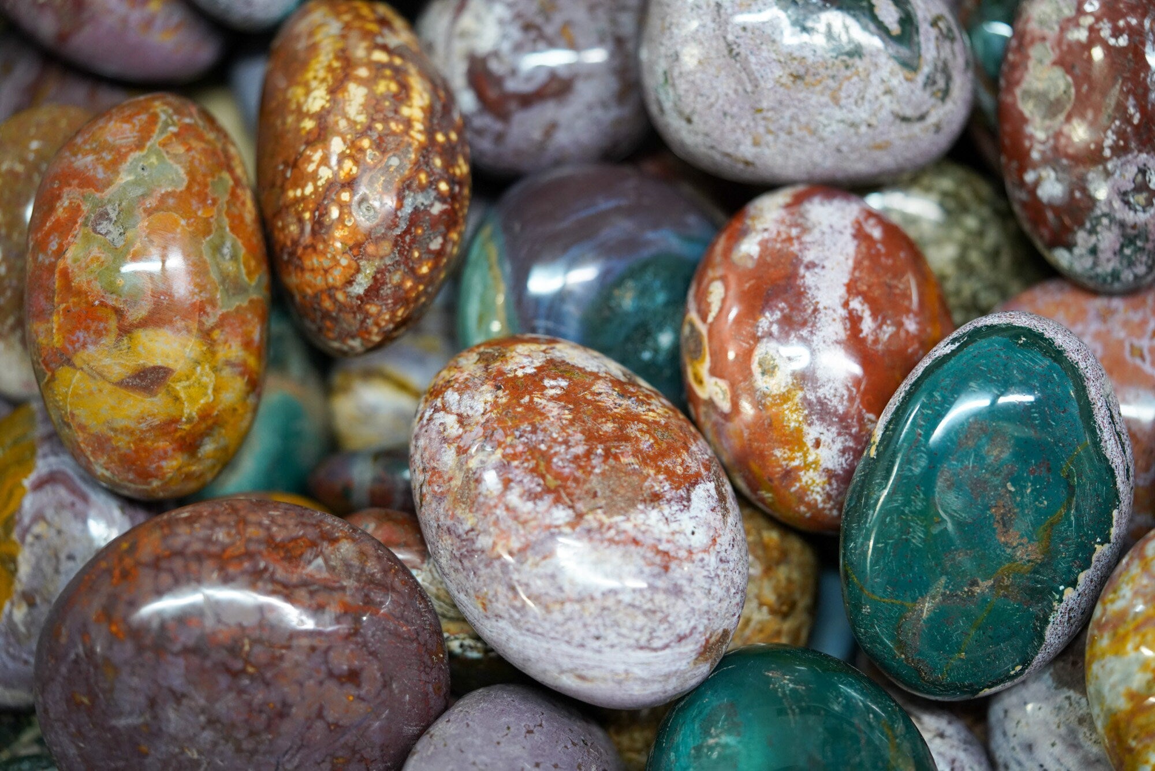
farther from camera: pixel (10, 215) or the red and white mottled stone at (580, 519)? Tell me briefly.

Pixel (10, 215), it's more distant.

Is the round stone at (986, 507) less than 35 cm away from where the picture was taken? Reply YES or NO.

YES

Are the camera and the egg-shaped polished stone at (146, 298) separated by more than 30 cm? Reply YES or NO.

NO

